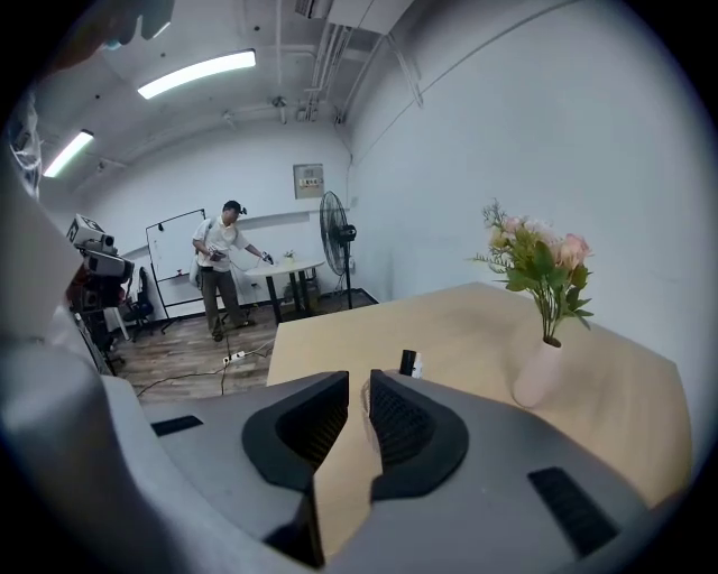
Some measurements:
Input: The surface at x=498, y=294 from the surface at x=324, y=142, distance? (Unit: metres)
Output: 3.097m
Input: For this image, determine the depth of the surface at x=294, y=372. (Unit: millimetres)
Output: 339mm
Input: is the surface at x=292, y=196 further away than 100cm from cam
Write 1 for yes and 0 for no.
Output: 1
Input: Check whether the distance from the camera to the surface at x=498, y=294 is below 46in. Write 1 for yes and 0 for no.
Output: 1
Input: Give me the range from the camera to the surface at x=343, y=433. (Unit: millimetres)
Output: 208mm
